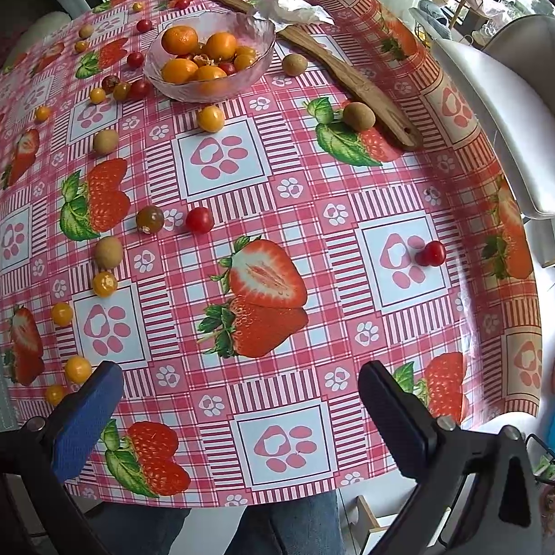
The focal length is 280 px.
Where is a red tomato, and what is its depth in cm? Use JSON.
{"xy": [199, 220], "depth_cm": 20.1}
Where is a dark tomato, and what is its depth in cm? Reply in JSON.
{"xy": [136, 58], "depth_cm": 23.4}
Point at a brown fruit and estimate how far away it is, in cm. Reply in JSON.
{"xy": [358, 115], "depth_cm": 18.7}
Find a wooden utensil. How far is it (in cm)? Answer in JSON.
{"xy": [391, 118], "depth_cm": 19.6}
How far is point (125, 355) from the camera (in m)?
0.215
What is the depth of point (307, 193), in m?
0.208
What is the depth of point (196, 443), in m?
0.200
